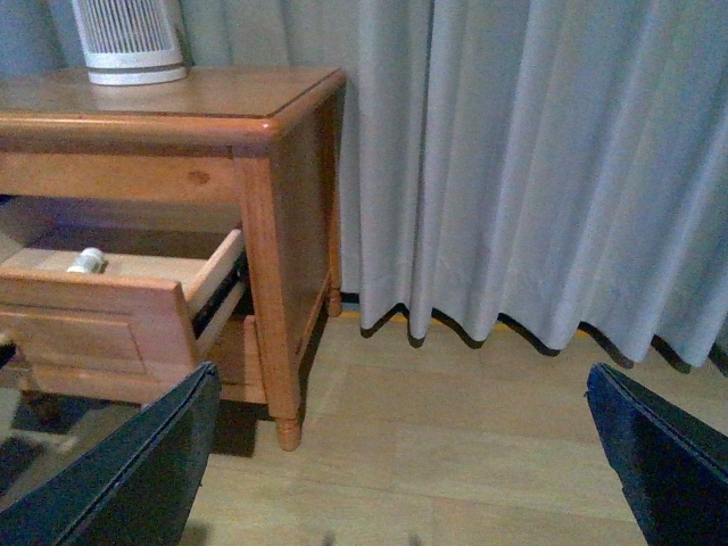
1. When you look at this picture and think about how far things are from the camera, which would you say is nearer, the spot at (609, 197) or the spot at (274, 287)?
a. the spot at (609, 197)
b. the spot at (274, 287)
b. the spot at (274, 287)
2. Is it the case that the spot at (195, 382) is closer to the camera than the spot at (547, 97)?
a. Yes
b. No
a. Yes
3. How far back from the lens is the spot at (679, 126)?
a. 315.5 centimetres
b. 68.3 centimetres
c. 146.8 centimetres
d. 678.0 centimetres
b. 68.3 centimetres
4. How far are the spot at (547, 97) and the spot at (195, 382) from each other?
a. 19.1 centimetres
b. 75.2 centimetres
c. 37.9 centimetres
b. 75.2 centimetres
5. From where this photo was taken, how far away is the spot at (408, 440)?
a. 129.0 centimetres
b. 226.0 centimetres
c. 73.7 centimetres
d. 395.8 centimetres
c. 73.7 centimetres
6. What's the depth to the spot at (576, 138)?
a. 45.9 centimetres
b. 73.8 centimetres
b. 73.8 centimetres
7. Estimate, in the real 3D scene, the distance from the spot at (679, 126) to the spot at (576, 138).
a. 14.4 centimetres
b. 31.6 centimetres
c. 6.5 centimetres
a. 14.4 centimetres
